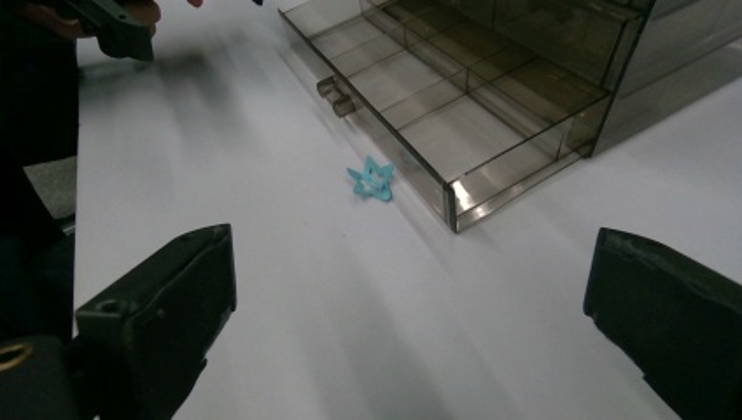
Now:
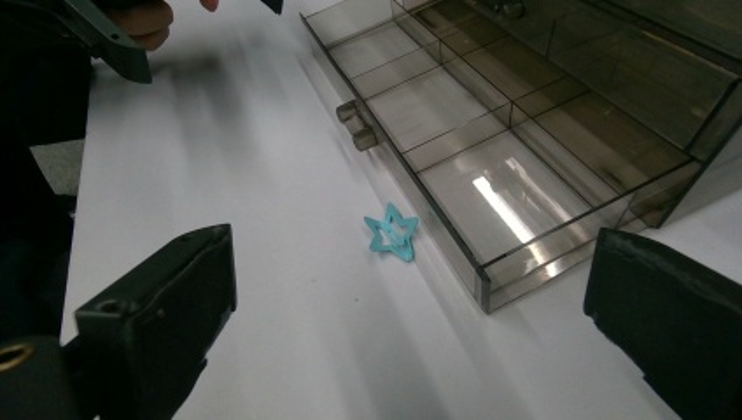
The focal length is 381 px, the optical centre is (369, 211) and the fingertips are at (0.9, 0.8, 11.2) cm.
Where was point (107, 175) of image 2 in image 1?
[106, 159]
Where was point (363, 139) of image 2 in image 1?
[342, 105]
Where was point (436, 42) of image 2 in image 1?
[400, 28]
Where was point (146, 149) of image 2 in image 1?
[141, 134]
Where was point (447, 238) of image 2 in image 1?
[419, 178]
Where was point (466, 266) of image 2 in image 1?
[435, 189]
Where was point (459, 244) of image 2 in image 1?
[426, 168]
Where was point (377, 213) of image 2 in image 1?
[358, 166]
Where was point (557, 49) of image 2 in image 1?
[500, 22]
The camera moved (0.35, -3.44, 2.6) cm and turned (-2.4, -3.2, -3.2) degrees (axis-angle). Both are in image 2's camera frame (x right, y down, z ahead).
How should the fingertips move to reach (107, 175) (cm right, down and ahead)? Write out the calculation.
In image 1: (106, 159)
Lens distortion: small
With the camera's turn undone = (106, 159) rotated by (2.4, 3.2, 3.2) degrees = (138, 131)
Parallax in y = 131 - 175 = -44 px
Pixels from centre = 131 - 211 = -80 px
Depth = (focal length * move down - pixels from centre * move ahead) / parallax = (381 * (-3.44) - (-80) * 2.6) / (-44) = (-1310.64 - (-208)) / (-44) = -1102.64 / (-44) = 25.1 cm
Right of the camera: about -17.5 cm
Down from the camera: about -2.3 cm
From the fingertips = (right, down, depth) - fingertips = (-17.5, -2.3, 25.1) - (0.9, 0.8, 11.2) = (-18.4, -3.1, 13.9) cm
Between the fingers? no
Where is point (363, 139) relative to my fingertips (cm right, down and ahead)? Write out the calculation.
In image 1: (342, 105)
Lens distortion: small
With the camera's turn undone = (342, 105) rotated by (2.4, 3.2, 3.2) degrees = (370, 87)
Parallax in y = 87 - 139 = -52 px
Pixels from centre = 87 - 211 = -124 px
Depth = (focal length * move down - pixels from centre * move ahead) / parallax = (381 * (-3.44) - (-124) * 2.6) / (-52) = (-1310.64 - (-322.4)) / (-52) = -988.24 / (-52) = 19.0 cm
Right of the camera = (x - centre x) * depth / focal length = (363 - 369) * 19.0 / 381 = -0.3 cm
Down from the camera = (y - centre y) * depth / focal length = (139 - 211) * 19.0 / 381 = -3.6 cm
From the fingertips = (right, down, depth) - fingertips = (-0.3, -3.6, 19.0) - (0.9, 0.8, 11.2) = (-1.2, -4.4, 7.8) cm
Between the fingers? no
